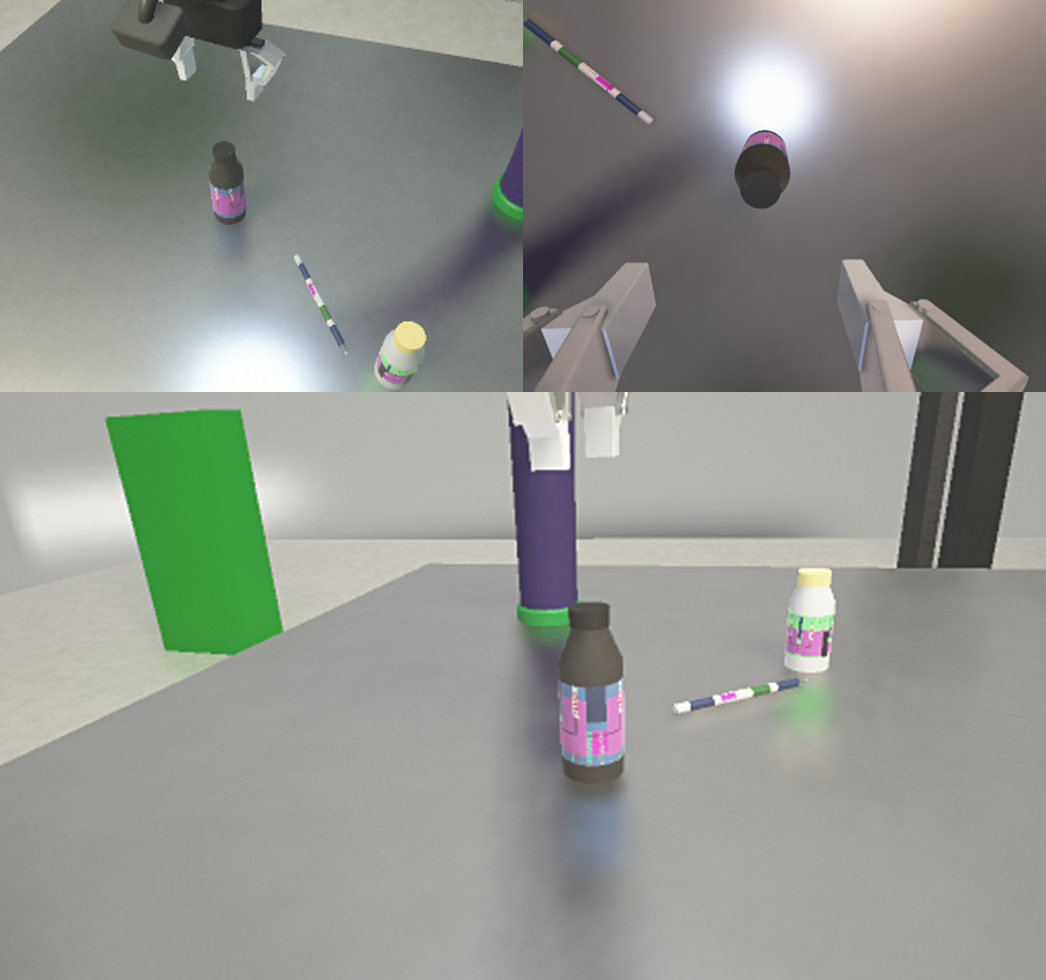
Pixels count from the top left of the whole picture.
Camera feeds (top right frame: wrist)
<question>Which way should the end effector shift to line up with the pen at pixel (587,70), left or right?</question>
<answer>Left, no doubt.</answer>
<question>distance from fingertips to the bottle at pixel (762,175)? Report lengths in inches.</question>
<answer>About 3.9 in.</answer>
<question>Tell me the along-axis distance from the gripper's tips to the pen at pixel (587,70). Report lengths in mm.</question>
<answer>Still 223 mm.</answer>
